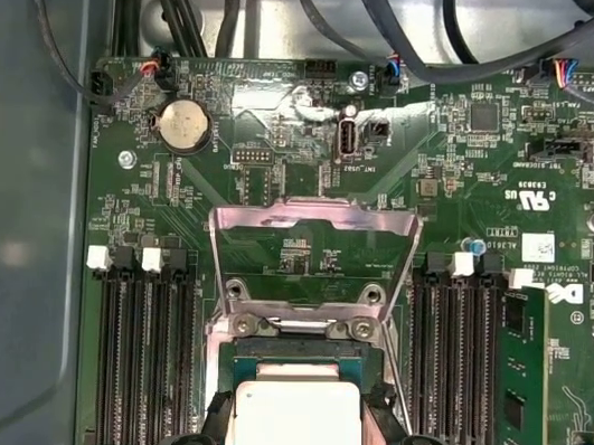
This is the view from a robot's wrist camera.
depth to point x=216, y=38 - 7.9 in.
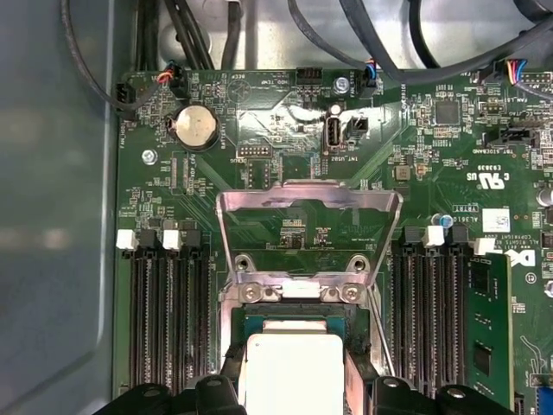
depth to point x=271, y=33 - 7.3 in.
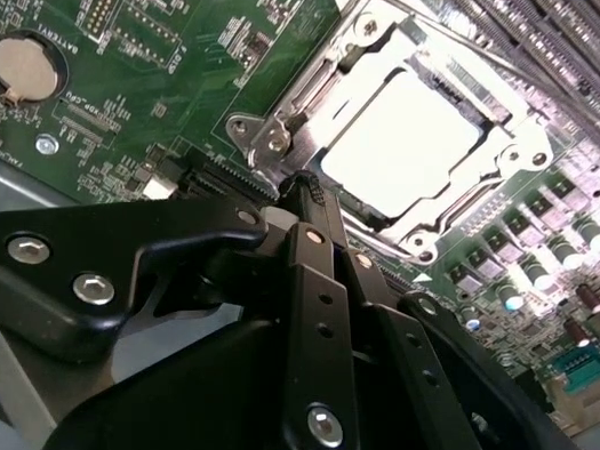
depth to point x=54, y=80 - 5.6 in.
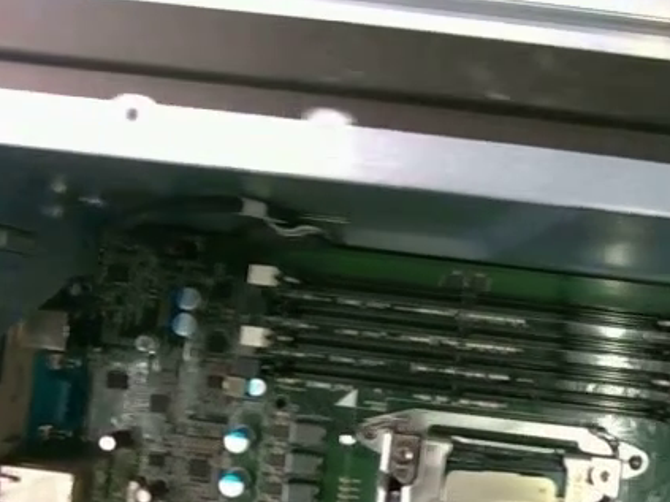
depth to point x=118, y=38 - 3.1 in.
